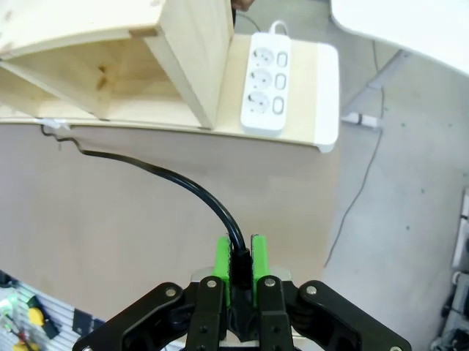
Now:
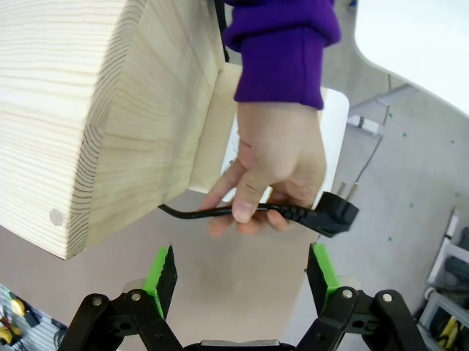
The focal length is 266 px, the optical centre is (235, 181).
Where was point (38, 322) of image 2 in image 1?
[57, 333]
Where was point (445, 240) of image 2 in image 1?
[462, 220]
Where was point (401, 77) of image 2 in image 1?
[382, 39]
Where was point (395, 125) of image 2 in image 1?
[392, 117]
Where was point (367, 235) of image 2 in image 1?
[385, 226]
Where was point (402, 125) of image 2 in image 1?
[399, 116]
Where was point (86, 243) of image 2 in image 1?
[164, 37]
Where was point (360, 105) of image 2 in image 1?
[354, 98]
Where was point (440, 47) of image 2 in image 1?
[408, 13]
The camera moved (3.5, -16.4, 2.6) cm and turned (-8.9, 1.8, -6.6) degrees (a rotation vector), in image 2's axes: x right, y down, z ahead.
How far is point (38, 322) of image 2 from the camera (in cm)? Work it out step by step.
In image 1: (57, 333)
Lens distortion: too large to triangulate
Depth ≈ 62.7 cm
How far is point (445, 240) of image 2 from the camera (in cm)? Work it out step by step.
In image 1: (462, 220)
Lens distortion: too large to triangulate
Depth ≈ 134.9 cm
